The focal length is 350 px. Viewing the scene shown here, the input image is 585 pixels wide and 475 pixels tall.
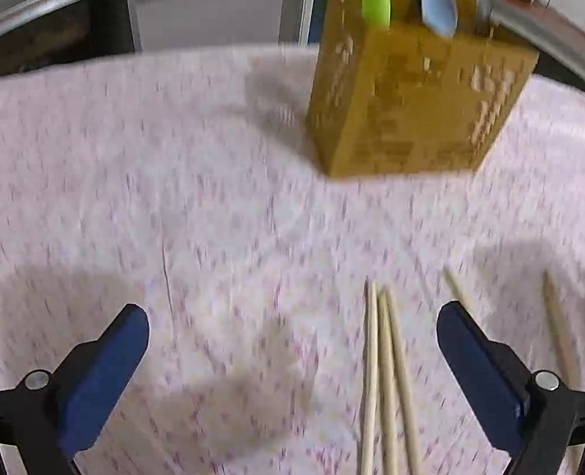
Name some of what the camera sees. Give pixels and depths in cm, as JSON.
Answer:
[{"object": "pale blue spoon", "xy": [441, 5], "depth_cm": 21.5}, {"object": "yellow perforated utensil holder", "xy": [417, 91], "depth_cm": 21.0}, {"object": "pink patterned tablecloth", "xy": [177, 216], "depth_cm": 23.3}]

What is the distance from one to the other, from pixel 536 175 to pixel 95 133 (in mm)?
441

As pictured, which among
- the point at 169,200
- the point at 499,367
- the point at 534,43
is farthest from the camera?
the point at 534,43

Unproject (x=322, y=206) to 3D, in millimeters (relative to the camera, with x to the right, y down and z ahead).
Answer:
(22, -22, 255)

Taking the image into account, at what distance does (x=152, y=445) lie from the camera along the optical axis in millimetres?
155

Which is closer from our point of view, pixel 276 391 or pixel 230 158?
pixel 276 391

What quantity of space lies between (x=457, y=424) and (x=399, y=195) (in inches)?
6.97

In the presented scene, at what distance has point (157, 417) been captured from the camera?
0.165 meters

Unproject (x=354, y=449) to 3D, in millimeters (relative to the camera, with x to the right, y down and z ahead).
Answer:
(34, 118, 169)

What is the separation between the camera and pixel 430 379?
19.3 centimetres

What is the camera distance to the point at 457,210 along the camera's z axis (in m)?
0.269

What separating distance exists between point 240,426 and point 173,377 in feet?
0.149

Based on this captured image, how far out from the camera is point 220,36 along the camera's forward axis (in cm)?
96.6

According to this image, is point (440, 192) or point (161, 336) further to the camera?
point (440, 192)

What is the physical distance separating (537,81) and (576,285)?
39.8cm

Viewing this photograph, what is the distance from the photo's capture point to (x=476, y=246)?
0.251 metres

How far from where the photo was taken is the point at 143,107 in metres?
0.291

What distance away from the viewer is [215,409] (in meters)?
0.173
